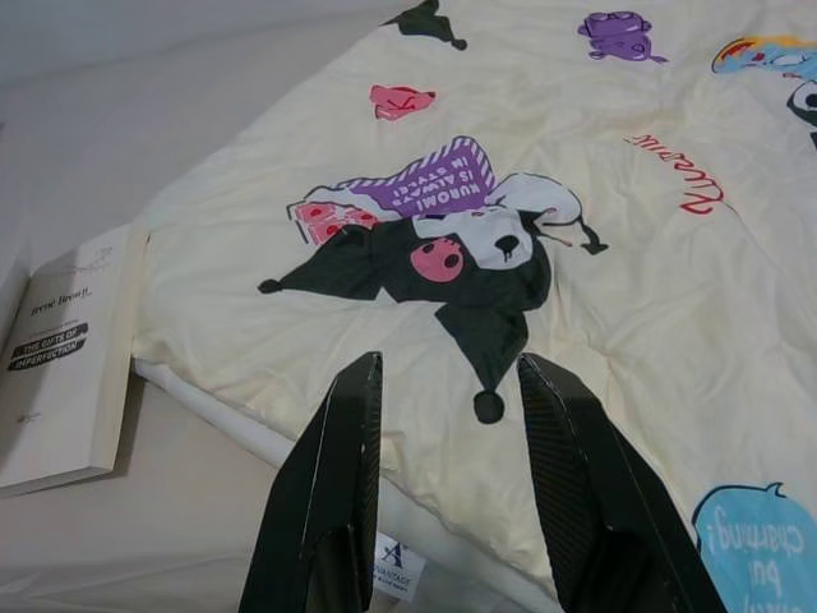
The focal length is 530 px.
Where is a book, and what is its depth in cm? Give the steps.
Position in the image: (70, 359)
Endpoints: (49, 487), (79, 246)
Size in pixels = sqrt((79 - 49)^2 + (487 - 246)^2) = 243 px
Actual size ≈ 19.5 cm
Distance = focal length * actual size / size in pixels = 530 * 19.5 / 243 = 42.5 cm
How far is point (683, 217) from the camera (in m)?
0.416
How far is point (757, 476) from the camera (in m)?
0.295
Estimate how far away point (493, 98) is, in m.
0.543
